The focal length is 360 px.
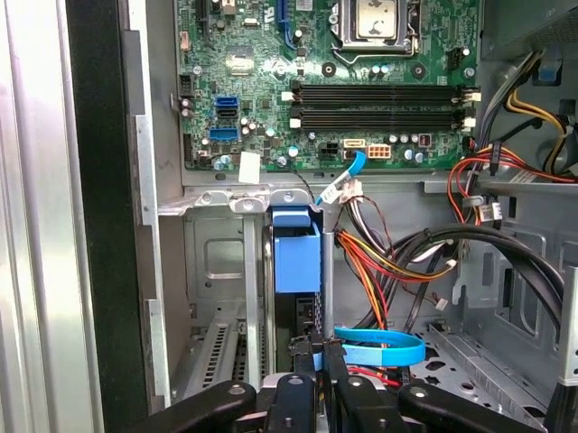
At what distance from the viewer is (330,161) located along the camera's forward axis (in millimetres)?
301

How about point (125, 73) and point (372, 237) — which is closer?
point (125, 73)

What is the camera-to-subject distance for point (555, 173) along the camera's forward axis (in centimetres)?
31.9

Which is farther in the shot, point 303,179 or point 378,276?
point 303,179

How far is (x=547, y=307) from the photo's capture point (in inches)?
8.14

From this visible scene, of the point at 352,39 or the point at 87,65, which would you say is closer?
the point at 87,65

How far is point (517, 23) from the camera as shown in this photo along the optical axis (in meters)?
0.265

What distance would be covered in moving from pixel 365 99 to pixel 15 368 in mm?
391

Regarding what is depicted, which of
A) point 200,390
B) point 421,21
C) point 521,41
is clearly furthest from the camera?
point 421,21

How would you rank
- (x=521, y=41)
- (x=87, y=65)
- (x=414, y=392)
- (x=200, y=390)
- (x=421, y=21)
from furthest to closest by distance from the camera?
(x=421, y=21) > (x=521, y=41) > (x=200, y=390) > (x=87, y=65) > (x=414, y=392)

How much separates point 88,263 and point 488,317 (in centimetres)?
29.7

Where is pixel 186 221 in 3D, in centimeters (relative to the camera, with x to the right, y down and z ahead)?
(-9.0, 0.0, 31.4)

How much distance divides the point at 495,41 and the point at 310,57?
0.153m

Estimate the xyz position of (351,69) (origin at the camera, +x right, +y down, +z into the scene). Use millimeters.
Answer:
(52, -125, 294)

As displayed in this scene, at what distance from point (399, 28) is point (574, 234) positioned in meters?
0.199

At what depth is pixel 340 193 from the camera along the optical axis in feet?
0.815

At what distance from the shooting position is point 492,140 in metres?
0.319

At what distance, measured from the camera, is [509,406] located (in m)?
0.219

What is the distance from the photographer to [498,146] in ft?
0.897

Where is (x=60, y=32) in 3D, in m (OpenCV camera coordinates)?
(-0.086, -0.071, 0.133)

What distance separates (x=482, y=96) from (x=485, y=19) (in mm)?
64

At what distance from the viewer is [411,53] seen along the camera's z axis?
293mm

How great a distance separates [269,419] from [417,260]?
0.246 meters
